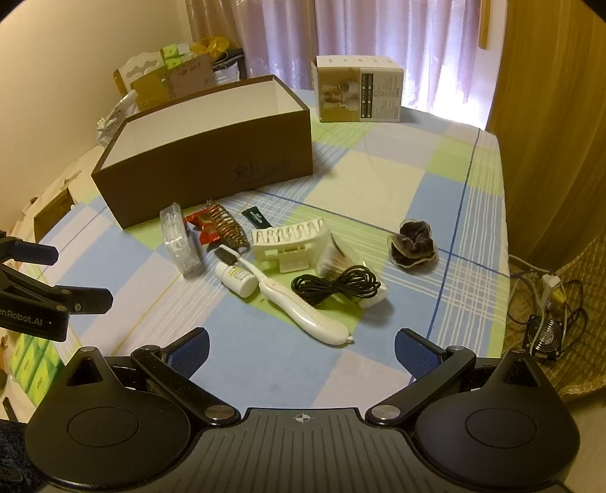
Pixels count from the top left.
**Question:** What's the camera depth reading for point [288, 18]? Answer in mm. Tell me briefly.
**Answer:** 867 millimeters or so.

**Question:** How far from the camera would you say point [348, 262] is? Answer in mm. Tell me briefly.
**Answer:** Somewhere near 283 millimeters.

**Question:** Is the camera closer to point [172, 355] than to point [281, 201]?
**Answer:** Yes.

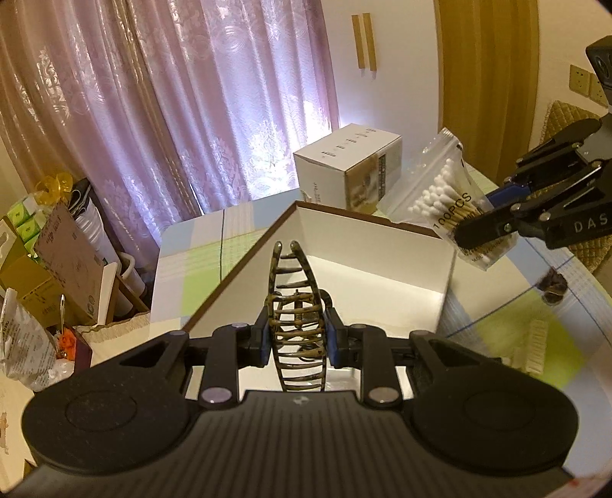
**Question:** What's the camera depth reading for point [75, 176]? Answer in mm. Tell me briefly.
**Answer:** 1143 millimeters or so.

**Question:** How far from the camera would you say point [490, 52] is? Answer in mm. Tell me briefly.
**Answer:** Somewhere near 526 millimeters.

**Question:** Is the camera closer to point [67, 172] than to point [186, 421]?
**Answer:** No.

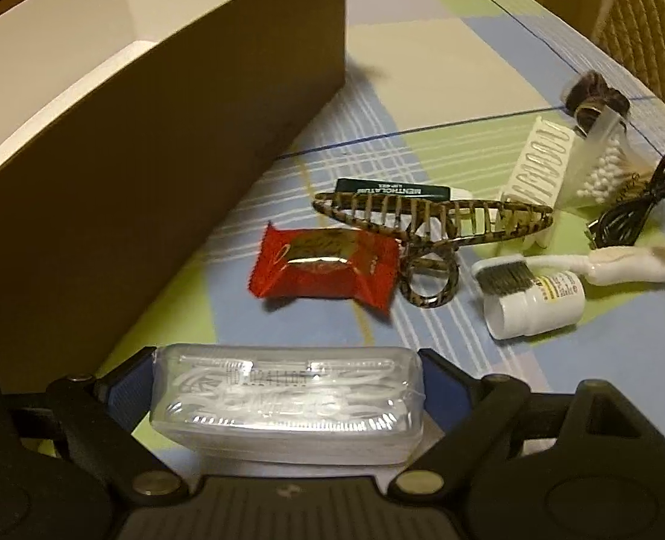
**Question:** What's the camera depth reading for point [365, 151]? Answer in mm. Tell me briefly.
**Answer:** 291 millimeters or so.

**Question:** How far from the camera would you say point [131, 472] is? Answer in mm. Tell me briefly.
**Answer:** Somewhere near 62 millimeters.

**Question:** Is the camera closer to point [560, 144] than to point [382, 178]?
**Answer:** Yes.

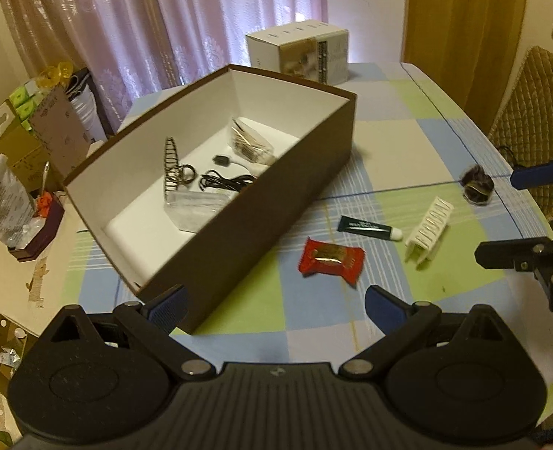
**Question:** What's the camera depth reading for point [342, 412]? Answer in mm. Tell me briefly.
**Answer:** 46 millimeters or so.

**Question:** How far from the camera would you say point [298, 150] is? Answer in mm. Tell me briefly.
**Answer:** Somewhere near 274 millimeters.

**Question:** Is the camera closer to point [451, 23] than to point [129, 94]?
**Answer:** Yes.

